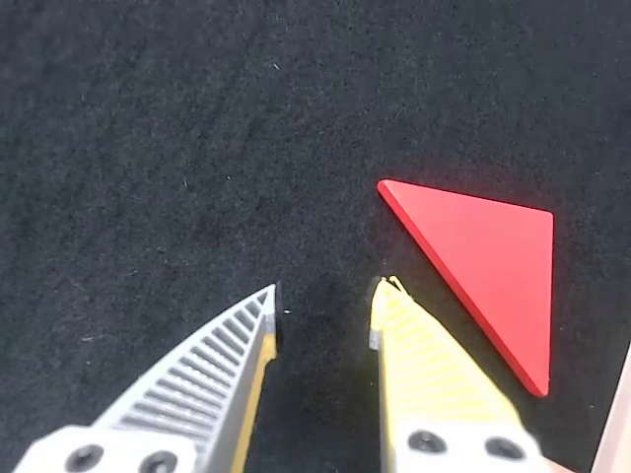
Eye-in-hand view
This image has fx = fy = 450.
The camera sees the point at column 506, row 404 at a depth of 9 centimetres.
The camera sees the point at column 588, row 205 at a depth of 18 centimetres.
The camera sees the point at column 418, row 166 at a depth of 17 centimetres.
